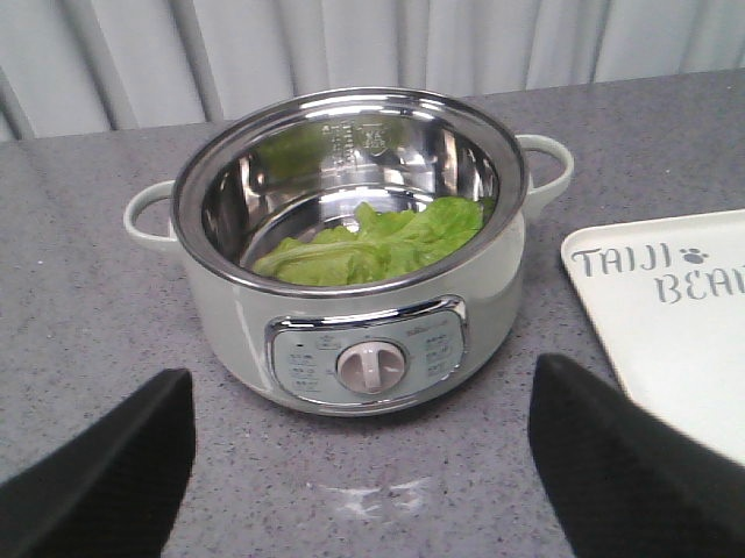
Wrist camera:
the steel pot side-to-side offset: 0.072 meters to the left.
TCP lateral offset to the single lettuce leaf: 0.022 meters to the right.
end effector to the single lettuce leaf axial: 0.297 meters.
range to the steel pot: 0.339 meters.
